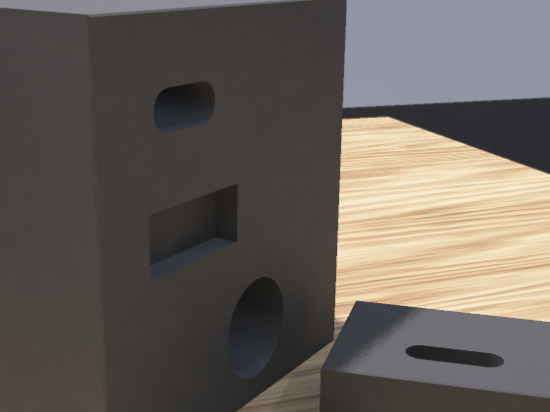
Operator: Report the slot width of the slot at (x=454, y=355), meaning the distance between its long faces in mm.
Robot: 10
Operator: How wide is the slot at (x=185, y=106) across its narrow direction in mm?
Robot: 10
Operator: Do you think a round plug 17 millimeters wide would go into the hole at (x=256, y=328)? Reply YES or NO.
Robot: YES
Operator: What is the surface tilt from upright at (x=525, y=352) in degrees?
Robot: 90
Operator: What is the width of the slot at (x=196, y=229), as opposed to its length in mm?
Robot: 16
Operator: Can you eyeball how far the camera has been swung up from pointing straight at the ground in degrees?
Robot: 74
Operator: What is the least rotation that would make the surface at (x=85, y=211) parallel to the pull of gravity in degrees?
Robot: 0
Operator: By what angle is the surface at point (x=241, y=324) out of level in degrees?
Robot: 63
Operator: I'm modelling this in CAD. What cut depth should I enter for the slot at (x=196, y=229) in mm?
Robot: 7
